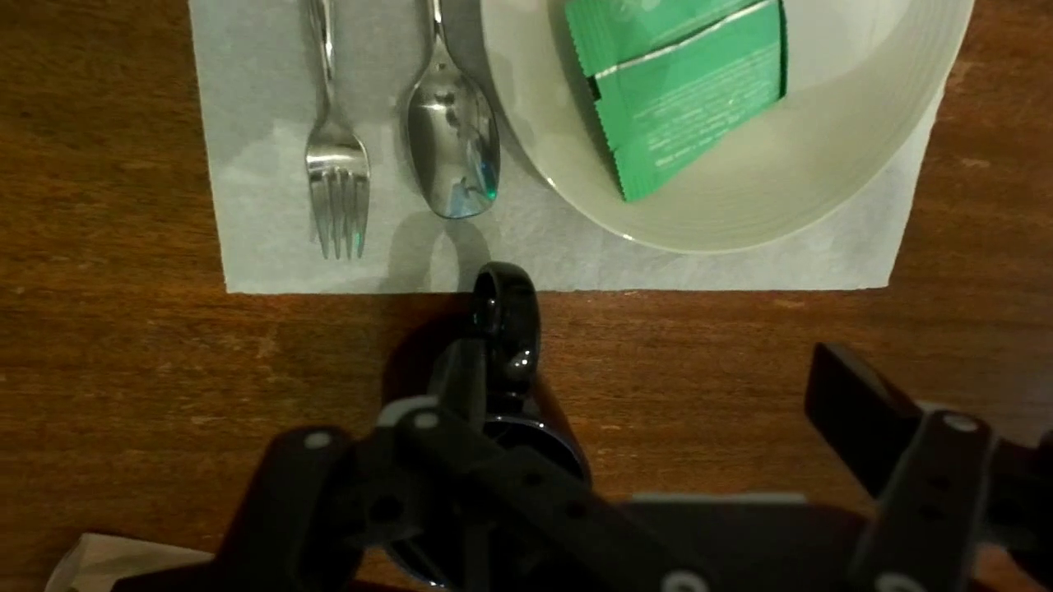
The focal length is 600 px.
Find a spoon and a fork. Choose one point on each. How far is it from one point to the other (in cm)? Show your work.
Spoon: at (451, 124), depth ≈ 24.5 cm
Fork: at (338, 159), depth ≈ 25.5 cm
Gap in the image plane ≈ 5.0 cm
Depth gap = 25.5 − 24.5 = 1.0 cm
Total distance = √(gap in the image plane² + depth gap²) = √(5.0² + 1.0²) = 5.1 cm
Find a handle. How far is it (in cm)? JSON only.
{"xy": [323, 34], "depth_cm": 23.8}
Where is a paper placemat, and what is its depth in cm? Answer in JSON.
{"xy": [429, 252], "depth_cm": 28.4}
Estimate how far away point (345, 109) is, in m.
0.25
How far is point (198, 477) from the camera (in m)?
0.30
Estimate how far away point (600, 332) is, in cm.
32.2
